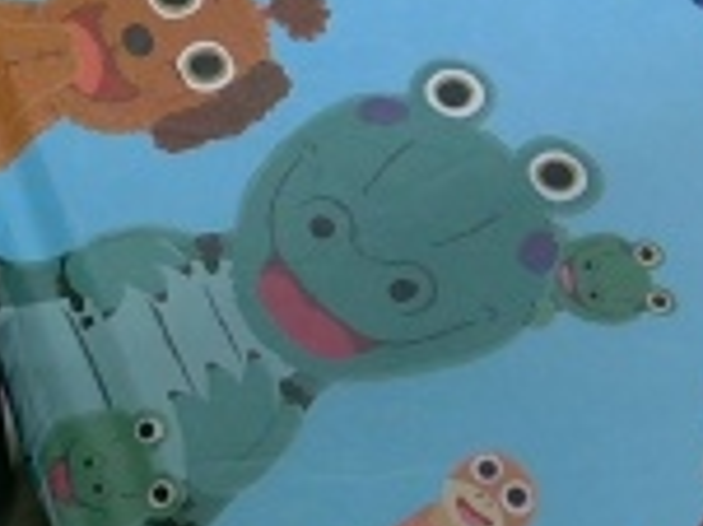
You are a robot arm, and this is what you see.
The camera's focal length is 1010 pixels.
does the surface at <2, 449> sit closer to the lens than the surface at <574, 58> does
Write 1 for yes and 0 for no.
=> 1
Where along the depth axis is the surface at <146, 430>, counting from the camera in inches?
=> About 3.5 in.
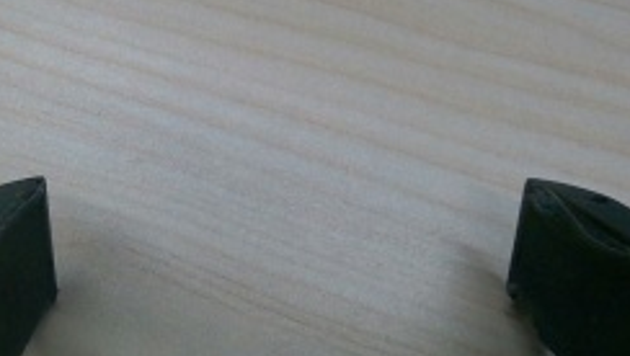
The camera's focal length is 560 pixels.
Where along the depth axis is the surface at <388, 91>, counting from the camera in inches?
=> About 5.0 in.
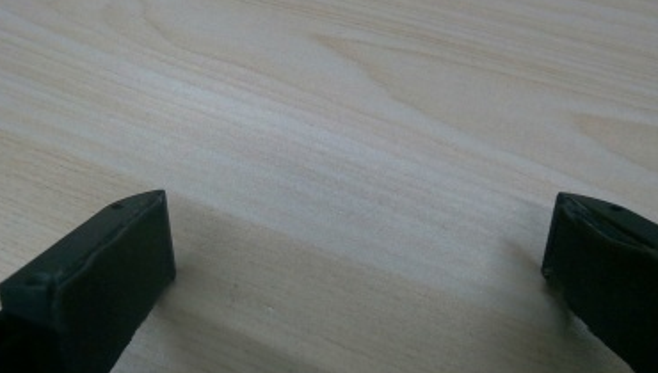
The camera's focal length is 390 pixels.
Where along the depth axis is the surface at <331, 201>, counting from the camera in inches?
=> About 4.3 in.
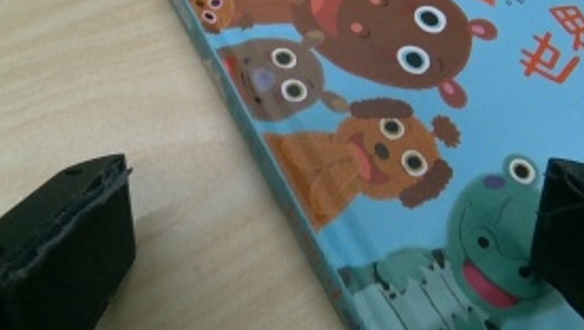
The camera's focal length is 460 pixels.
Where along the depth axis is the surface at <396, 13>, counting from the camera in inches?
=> About 4.5 in.
